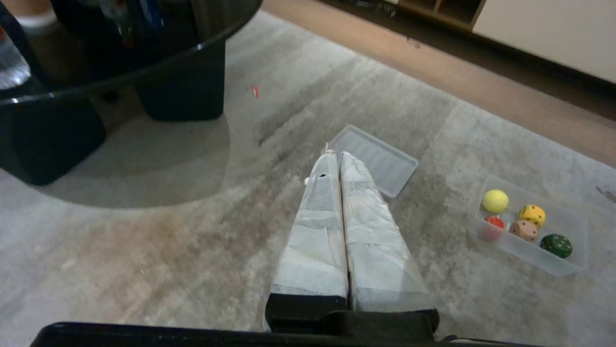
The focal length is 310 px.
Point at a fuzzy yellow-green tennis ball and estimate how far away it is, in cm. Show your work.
Pixel: (494, 201)
Edges: (495, 189), (495, 213)
Span in the image = 213 - 189 = 24 px
Real span ≈ 6.7 cm
Distance from the camera = focal length * real span / span in the image = 310 * 6.7 / 24 = 86.5 cm
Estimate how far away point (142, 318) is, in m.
0.67
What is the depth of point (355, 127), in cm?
108.8
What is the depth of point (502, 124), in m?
1.18
